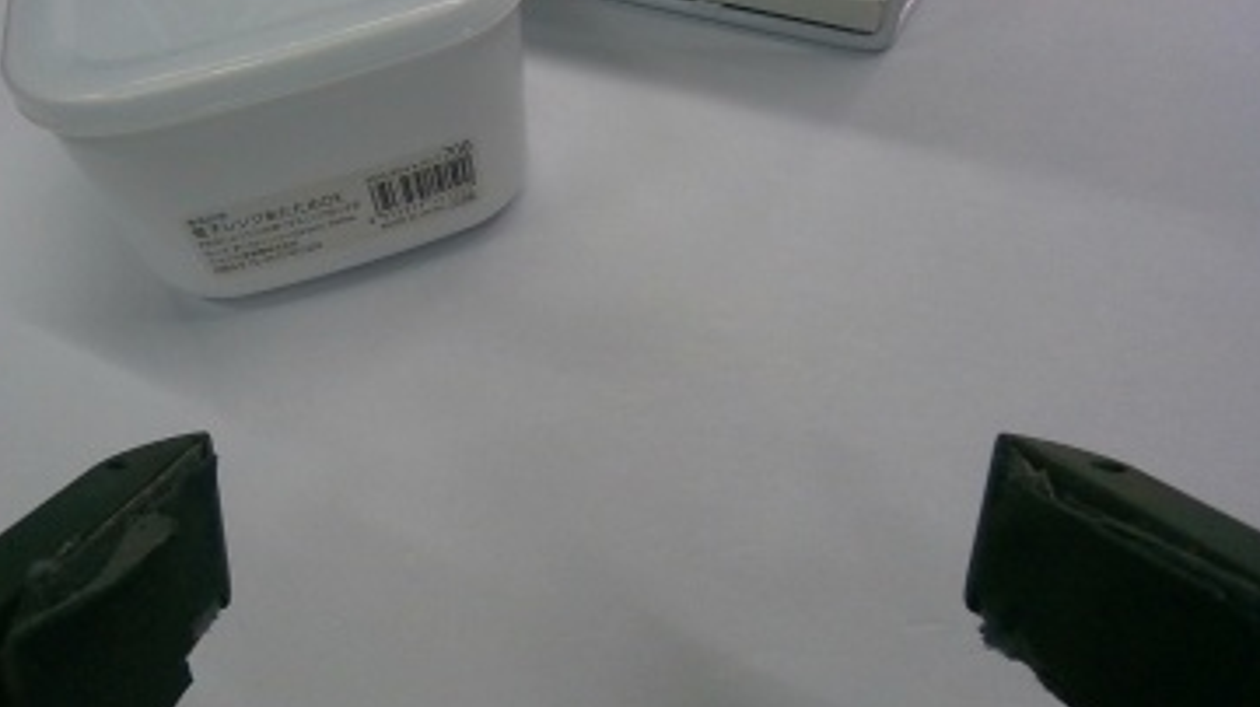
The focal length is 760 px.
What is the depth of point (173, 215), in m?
0.167
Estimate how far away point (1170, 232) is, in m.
0.186
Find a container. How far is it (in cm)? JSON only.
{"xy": [274, 113], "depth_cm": 15.4}
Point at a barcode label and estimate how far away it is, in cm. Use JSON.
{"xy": [327, 211], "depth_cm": 17.6}
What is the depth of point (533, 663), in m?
0.140
